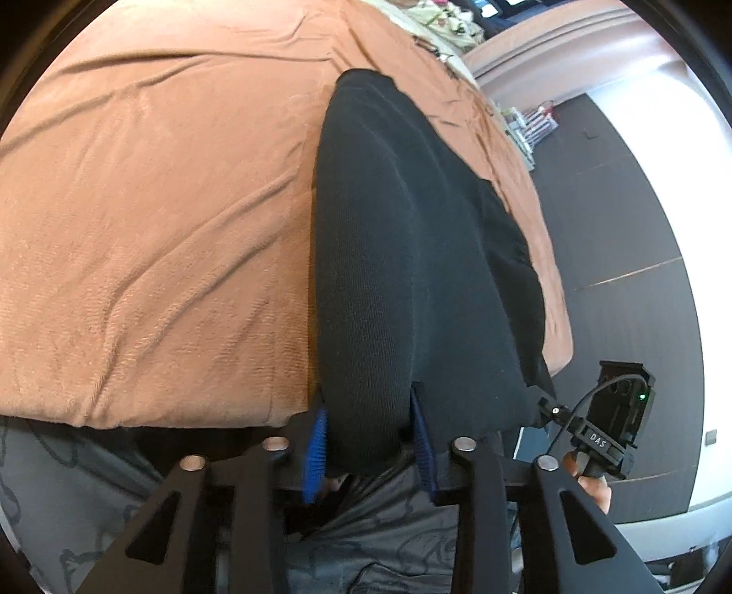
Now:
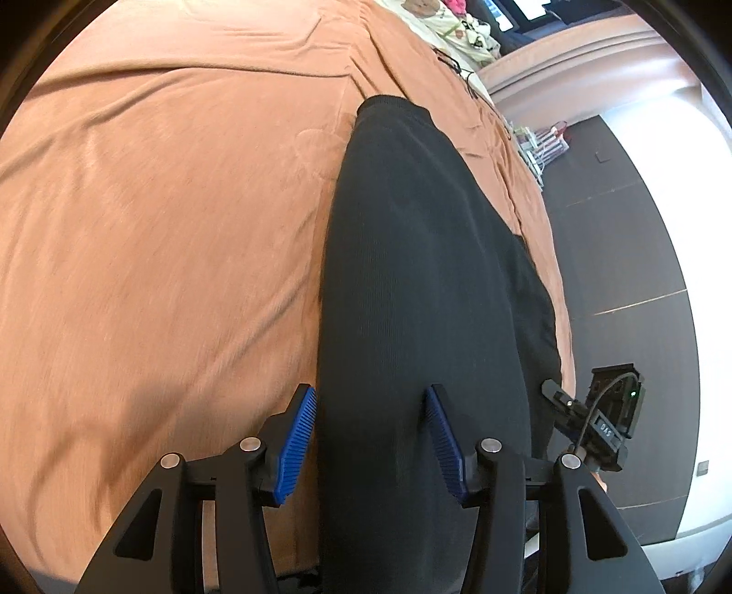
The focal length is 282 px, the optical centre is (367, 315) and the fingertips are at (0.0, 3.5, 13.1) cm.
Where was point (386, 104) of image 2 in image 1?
[358, 74]
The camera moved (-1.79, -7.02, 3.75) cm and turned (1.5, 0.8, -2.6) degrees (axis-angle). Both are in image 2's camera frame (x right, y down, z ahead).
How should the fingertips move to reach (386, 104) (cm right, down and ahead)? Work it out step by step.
Match in image 1: (358, 74)
Lens distortion: too large to triangulate
Depth: about 19.1 cm
Right of the camera: about 1.6 cm
Down from the camera: about -18.0 cm
Offset = (right, down, depth) - fingertips = (1.6, -18.0, 19.1) - (0.0, 3.5, 13.1) = (1.6, -21.5, 6.0) cm
Between the fingers? no
